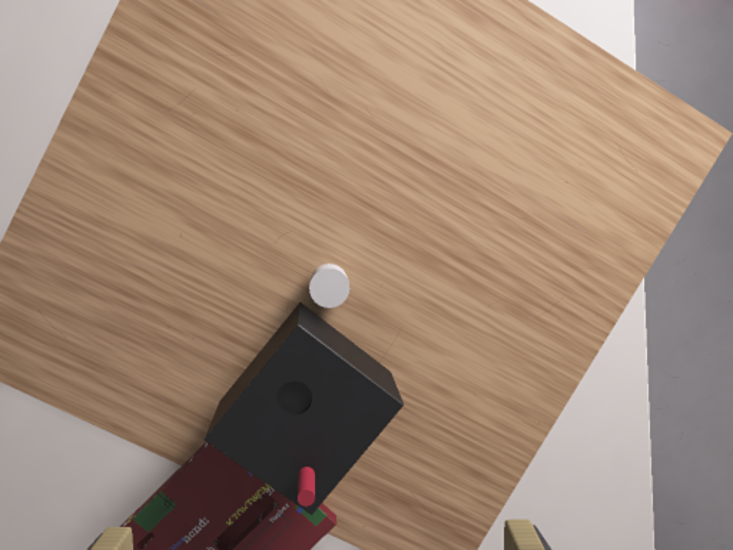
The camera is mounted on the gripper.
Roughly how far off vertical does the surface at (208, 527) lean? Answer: roughly 90°
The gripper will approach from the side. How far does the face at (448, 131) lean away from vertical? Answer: roughly 90°
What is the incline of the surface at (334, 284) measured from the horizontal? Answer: roughly 0°
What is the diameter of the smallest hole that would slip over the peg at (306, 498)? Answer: roughly 0.9 cm
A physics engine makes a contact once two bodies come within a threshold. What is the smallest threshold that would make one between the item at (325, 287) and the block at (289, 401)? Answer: roughly 0.9 cm
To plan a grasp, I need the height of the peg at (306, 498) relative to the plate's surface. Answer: roughly 2.7 cm
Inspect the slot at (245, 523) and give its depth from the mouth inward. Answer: roughly 1.1 cm
